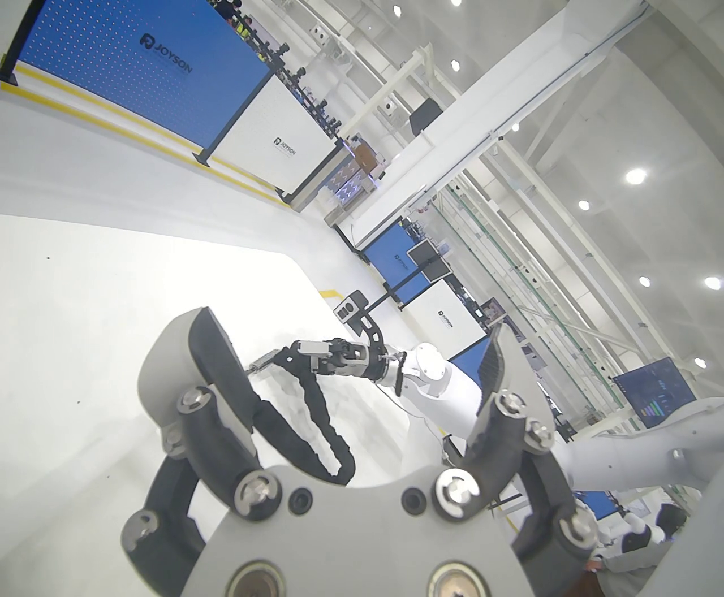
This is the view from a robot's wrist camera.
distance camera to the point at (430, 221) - 17 ft
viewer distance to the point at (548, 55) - 9 ft
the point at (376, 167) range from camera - 14 ft
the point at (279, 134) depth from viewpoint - 9 ft
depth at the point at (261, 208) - 10 ft
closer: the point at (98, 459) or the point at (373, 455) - The point at (98, 459)
